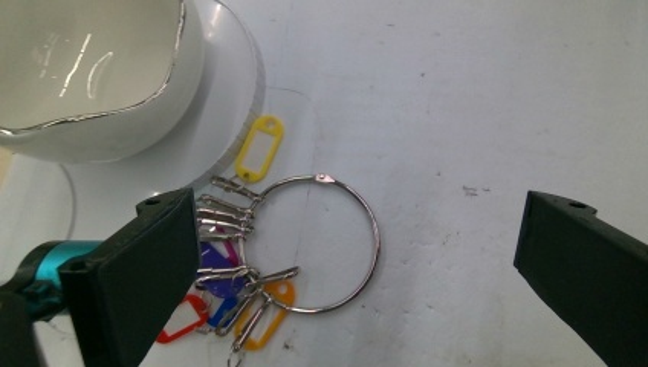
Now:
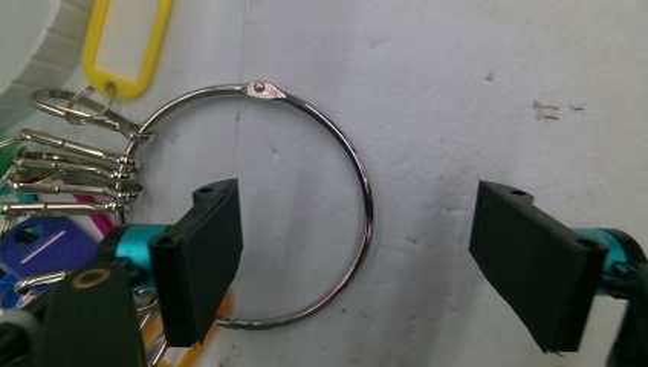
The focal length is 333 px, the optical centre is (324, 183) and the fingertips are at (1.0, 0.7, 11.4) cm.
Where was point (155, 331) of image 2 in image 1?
[247, 317]
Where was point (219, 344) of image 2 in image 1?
[285, 328]
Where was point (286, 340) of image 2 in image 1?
[327, 326]
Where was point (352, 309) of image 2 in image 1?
[368, 305]
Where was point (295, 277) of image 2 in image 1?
[335, 283]
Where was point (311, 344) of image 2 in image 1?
[342, 329]
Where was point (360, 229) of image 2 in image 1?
[372, 254]
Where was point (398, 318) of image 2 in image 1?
[396, 312]
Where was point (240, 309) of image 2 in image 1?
[301, 303]
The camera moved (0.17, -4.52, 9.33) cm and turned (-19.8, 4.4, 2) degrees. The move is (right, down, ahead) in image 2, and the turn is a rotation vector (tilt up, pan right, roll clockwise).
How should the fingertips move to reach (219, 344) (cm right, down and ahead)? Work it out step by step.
Same point in image 1: (285, 328)
Lens distortion: small
Corrected for the turn = (285, 328) rotated by (19.8, -4.4, -2) degrees = (266, 207)
Shift in y = 207 - 344 = -137 px
Pixels from centre = 207 - 183 = 24 px
Depth = (focal length × move down - pixels from centre × move ahead) / shift = (333 × (-4.52) - 24 × 9.33) / (-137) = (-1505.16 - 223.92) / (-137) = -1729.08 / (-137) = 12.6 cm
Right of the camera = (x - centre x) × depth / focal length = (219 - 324) × 12.6 / 333 = -4.0 cm
Down from the camera = (y - centre y) × depth / focal length = (344 - 183) × 12.6 / 333 = 6.1 cm
From the fingertips = (right, down, depth) - fingertips = (-4.0, 6.1, 12.6) - (1.0, 0.7, 11.4) = (-5.0, 5.4, 1.2) cm
Would closing now pinch that exact spot? no
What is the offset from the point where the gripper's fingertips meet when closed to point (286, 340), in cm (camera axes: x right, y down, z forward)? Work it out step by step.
Same point in image 1: (327, 326)
Lens distortion: small
Corrected for the turn = (327, 326) rotated by (19.8, -4.4, -2) degrees = (305, 203)
Shift in y = 203 - 340 = -137 px
Pixels from centre = 203 - 183 = 20 px
Depth = (focal length × move down - pixels from centre × move ahead) / shift = (333 × (-4.52) - 20 × 9.33) / (-137) = (-1505.16 - 186.6) / (-137) = -1691.76 / (-137) = 12.3 cm
Right of the camera = (x - centre x) × depth / focal length = (286 - 324) × 12.3 / 333 = -1.4 cm
Down from the camera = (y - centre y) × depth / focal length = (340 - 183) × 12.3 / 333 = 5.8 cm
From the fingertips = (right, down, depth) - fingertips = (-1.4, 5.8, 12.3) - (1.0, 0.7, 11.4) = (-2.4, 5.1, 0.9) cm
Would closing now pinch that exact spot? no
